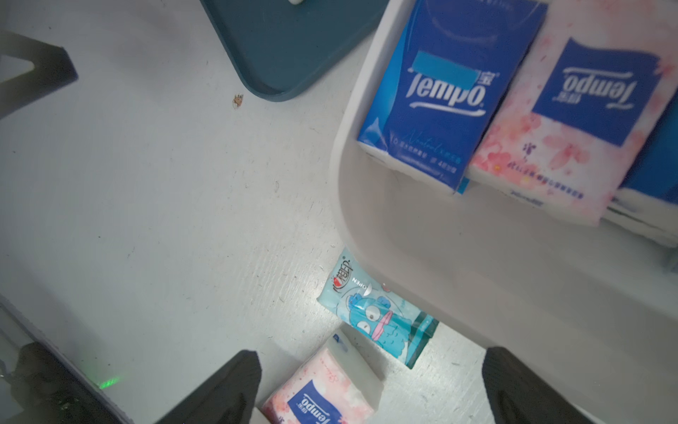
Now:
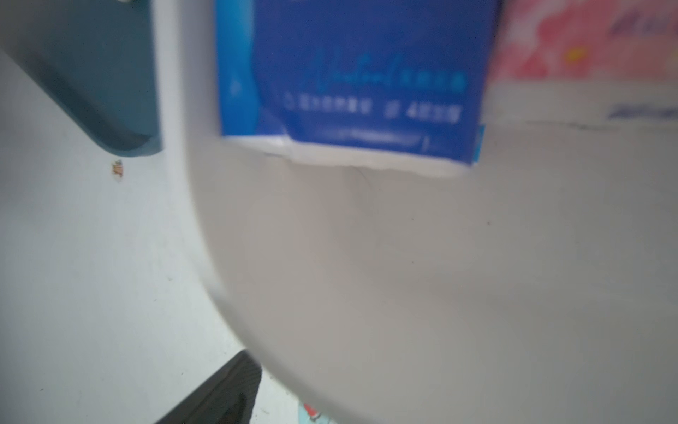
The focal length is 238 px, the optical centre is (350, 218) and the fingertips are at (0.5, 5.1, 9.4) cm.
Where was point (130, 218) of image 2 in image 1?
[233, 135]
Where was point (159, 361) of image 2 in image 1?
[213, 242]
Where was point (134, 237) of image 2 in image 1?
[229, 149]
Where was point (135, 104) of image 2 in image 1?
[274, 66]
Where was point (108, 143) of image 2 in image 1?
[249, 83]
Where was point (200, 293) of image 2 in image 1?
[266, 204]
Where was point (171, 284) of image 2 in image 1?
[246, 191]
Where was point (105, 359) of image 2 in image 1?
[168, 228]
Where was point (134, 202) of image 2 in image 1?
[241, 126]
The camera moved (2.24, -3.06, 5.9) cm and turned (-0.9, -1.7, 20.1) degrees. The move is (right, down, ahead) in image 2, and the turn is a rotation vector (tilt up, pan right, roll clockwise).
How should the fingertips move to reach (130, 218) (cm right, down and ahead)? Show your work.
In image 1: (233, 135)
Lens distortion: small
Corrected for the turn = (233, 135) rotated by (0.9, 1.7, -20.1) degrees = (219, 176)
Parallax in x = 219 − 130 = 89 px
Pixels from centre = 219 − 350 = -131 px
Depth = (focal length × move right − pixels from centre × move ahead) ÷ parallax = (238 × 2.24 − (-131) × 5.9) ÷ 89 = (533.12 − (-772.9)) ÷ 89 = 1306.02 ÷ 89 = 14.7 cm
Right of the camera = (x − centre x) × depth ÷ focal length = (130 − 350) × 14.7 ÷ 238 = -13.6 cm
Down from the camera = (y − centre y) × depth ÷ focal length = (218 − 218) × 14.7 ÷ 238 = 0.0 cm
Offset = (right, down, depth) − fingertips = (-13.6, 0.0, 14.7) − (0.5, 5.1, 9.4) = (-14.1, -5.1, 5.3) cm
If I closed now, would that point be between the fingertips? no
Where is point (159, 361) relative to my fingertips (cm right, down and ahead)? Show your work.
In image 1: (213, 242)
Lens distortion: small, but non-square pixels can throw off triangulation
Estimated depth ≈ 15.4 cm
Right of the camera ≈ -12.5 cm
Down from the camera ≈ 8.7 cm
Offset = (right, down, depth) − fingertips = (-12.5, 8.7, 15.4) − (0.5, 5.1, 9.4) = (-13.0, 3.6, 6.0) cm
If I closed now, would that point be between the fingertips? no
